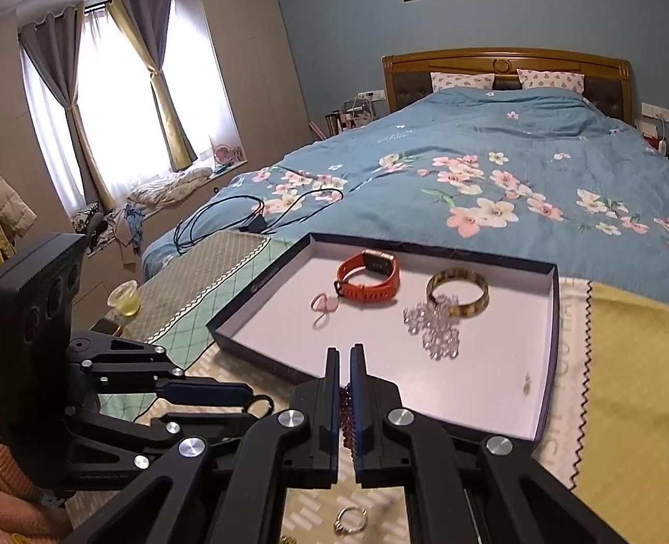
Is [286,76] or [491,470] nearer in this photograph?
[491,470]

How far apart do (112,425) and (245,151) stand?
8.562 feet

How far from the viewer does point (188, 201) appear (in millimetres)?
2110

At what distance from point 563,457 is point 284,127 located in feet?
9.705

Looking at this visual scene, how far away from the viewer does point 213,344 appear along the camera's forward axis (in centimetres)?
31.8

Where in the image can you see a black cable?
(237, 220)

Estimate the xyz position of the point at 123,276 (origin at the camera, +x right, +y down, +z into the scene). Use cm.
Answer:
(-143.9, 2.2, 181.7)

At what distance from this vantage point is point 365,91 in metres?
2.353

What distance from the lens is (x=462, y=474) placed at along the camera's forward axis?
0.061 meters

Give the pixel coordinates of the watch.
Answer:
[369,277]

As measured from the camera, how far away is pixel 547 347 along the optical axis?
212mm

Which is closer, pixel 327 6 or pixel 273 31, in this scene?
pixel 327 6

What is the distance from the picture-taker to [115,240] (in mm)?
1733

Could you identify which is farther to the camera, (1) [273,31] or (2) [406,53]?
(1) [273,31]

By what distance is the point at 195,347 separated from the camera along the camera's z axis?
320 mm

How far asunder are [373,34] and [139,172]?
2159 millimetres

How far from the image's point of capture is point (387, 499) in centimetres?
15.9

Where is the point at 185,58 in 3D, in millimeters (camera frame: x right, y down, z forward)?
(-1270, -1807, 2020)

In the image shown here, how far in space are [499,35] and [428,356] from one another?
7.543ft
